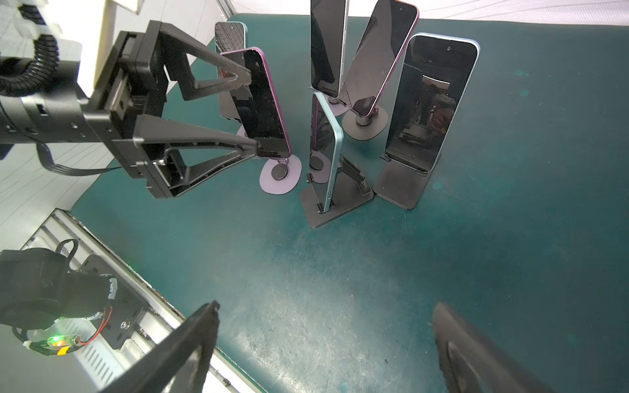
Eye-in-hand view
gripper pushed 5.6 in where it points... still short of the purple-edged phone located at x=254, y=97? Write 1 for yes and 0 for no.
1
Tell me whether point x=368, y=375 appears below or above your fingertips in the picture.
Below.
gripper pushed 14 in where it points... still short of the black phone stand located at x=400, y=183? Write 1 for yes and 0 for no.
0
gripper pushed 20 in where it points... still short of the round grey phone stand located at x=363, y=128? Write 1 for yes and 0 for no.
0
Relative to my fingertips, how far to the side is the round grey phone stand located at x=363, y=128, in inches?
Right 3.0 in.
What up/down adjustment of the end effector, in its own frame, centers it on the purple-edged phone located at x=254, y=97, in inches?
Up 2.3 in.
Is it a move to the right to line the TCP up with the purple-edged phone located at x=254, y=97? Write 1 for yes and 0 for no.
0
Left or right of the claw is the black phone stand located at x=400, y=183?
Right.
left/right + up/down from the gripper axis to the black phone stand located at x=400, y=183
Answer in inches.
Right 4.8 in and down 2.4 in.
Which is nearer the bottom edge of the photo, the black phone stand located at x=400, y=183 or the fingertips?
The fingertips.
